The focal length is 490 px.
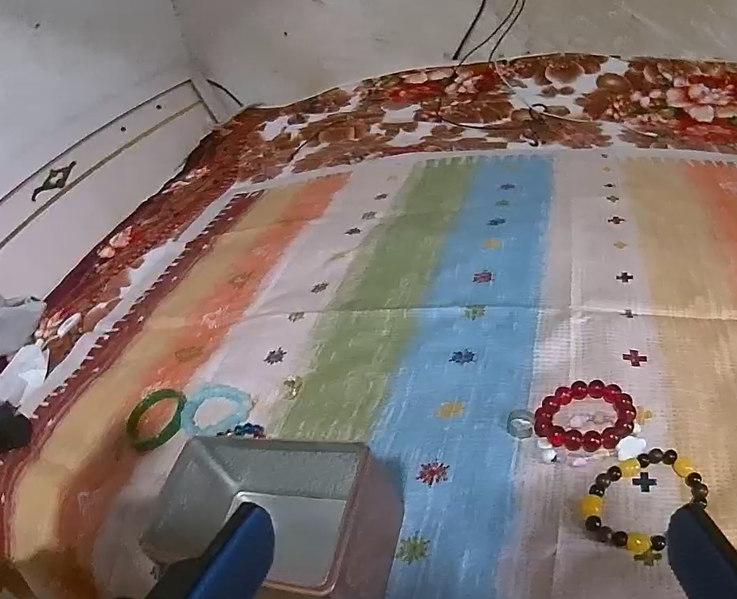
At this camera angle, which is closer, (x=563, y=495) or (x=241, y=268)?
(x=563, y=495)

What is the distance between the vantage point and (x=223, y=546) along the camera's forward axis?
3.50 inches

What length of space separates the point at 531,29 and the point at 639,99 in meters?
0.36

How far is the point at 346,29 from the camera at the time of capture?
1207 mm

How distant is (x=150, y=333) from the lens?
24.67 inches

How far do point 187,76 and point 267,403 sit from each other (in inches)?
52.83

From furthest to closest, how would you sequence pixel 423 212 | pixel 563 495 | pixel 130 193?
pixel 130 193
pixel 423 212
pixel 563 495

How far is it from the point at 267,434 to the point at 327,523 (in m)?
0.12

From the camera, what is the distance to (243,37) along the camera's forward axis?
1318mm

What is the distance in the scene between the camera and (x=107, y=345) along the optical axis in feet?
2.10

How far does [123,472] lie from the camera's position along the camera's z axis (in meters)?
0.41

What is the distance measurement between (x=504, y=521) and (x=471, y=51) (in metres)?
1.17

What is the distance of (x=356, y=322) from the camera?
1.640ft

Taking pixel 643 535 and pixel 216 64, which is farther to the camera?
pixel 216 64

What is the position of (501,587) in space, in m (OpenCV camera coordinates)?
(0.071, 0.164, 0.236)

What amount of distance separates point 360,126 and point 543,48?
19.04 inches

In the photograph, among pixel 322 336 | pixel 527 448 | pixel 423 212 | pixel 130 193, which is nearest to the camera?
pixel 527 448

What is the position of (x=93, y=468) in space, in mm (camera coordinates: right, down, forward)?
(-298, 157, 433)

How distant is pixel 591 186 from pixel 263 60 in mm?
1129

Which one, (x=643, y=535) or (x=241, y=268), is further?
(x=241, y=268)

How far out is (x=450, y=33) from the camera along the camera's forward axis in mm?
1116

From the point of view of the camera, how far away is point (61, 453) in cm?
46.7

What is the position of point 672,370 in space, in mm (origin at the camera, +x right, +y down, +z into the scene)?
(240, 51, 331)
